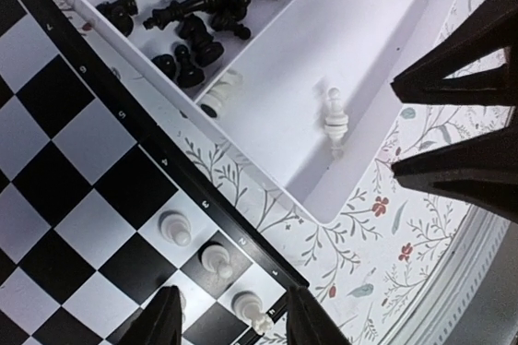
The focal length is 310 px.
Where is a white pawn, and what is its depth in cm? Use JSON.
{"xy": [175, 226], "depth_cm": 15.9}
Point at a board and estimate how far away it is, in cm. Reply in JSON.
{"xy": [63, 177], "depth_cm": 14.1}
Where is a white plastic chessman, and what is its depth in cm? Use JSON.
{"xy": [247, 306], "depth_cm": 16.4}
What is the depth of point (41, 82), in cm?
13.8
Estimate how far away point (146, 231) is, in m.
0.15
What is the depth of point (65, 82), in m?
0.14
